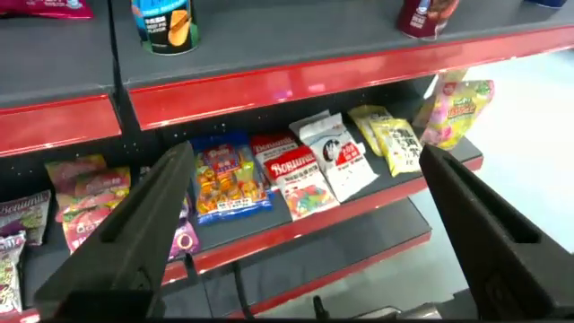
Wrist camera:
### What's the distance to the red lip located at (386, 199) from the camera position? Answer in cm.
77.5 cm

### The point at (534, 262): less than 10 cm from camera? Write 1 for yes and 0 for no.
1

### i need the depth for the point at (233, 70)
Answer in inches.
12.1 in

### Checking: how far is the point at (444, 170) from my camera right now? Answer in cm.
11.0 cm

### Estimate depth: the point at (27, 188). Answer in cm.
65.0 cm

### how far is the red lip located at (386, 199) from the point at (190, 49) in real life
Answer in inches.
24.4 in

